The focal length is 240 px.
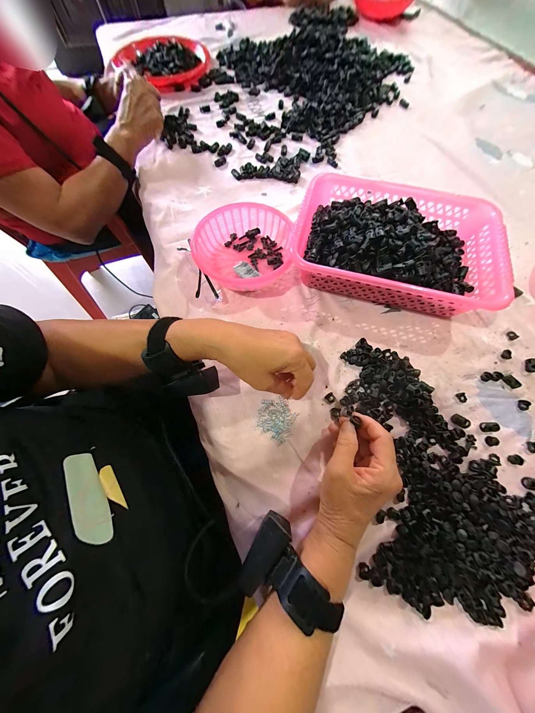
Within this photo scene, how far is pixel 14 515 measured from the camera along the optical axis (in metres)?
0.158

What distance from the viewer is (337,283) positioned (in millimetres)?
367

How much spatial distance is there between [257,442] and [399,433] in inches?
7.61

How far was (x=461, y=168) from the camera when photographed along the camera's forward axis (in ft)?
1.749

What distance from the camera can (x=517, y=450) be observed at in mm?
314

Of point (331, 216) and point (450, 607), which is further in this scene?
point (331, 216)

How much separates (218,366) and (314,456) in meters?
0.183

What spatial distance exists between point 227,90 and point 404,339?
77.9 centimetres

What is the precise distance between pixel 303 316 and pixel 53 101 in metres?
0.665

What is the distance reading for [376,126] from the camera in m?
0.588

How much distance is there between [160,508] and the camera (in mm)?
304

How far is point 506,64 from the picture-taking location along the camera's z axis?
68.6 centimetres

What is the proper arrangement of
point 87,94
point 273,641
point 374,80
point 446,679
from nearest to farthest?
point 273,641 → point 446,679 → point 87,94 → point 374,80

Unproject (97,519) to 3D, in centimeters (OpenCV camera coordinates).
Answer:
(-14.7, 14.1, 20.4)

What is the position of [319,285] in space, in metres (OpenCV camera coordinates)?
(0.085, -0.117, 0.385)

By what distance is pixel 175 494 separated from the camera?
0.314 m

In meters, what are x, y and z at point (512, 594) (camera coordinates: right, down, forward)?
(0.259, 0.252, 0.249)

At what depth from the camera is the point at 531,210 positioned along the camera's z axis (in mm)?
486

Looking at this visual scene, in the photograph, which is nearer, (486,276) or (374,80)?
(486,276)

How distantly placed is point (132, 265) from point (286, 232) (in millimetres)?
890

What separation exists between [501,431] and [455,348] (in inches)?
4.98

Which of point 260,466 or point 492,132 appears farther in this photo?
point 492,132

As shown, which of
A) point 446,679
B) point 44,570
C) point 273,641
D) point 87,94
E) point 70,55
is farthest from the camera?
point 70,55
